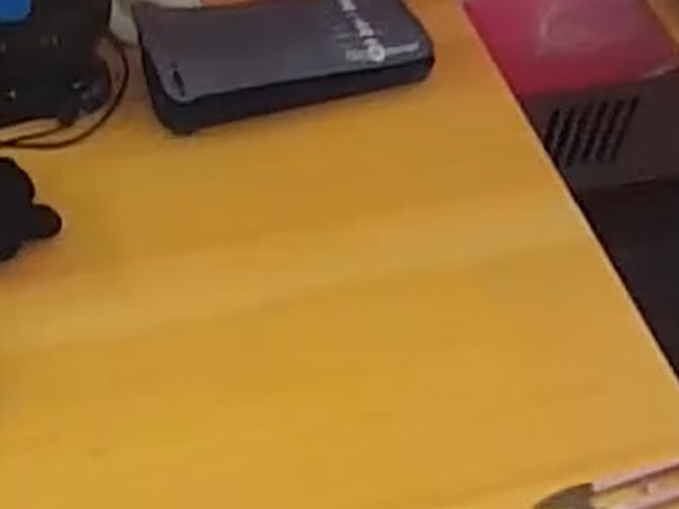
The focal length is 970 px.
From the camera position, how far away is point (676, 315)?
129.6cm

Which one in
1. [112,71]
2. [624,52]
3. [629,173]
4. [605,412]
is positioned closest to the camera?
[605,412]

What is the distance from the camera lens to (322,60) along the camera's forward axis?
2.284ft

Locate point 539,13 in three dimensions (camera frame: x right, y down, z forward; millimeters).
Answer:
(189, -229, 934)

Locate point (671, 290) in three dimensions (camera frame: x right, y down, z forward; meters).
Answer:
(0.437, 0.047, 1.294)

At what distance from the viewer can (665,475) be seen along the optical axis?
0.537 meters

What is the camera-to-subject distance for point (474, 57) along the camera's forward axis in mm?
723

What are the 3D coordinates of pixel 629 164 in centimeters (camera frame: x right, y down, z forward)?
(37.8, -11.8, 128.3)

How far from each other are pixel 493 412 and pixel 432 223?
13.9 cm

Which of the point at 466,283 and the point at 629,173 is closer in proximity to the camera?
the point at 466,283

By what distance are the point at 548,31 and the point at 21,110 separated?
20.33 inches

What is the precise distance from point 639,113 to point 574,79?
30.9 centimetres

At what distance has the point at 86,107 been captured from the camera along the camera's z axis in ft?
2.253

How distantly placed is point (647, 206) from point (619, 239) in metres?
0.057

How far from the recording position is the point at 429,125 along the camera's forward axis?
2.318 ft

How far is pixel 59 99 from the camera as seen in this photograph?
26.82 inches

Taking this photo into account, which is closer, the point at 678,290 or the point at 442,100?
the point at 442,100

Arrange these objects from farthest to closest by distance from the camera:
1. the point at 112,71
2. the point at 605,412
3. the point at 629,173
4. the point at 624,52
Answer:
1. the point at 629,173
2. the point at 624,52
3. the point at 112,71
4. the point at 605,412

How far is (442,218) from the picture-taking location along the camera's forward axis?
0.690m

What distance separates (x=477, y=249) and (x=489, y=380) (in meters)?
0.091

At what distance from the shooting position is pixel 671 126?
4.066ft

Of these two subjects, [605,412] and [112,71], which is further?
[112,71]

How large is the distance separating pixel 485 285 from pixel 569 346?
0.070m
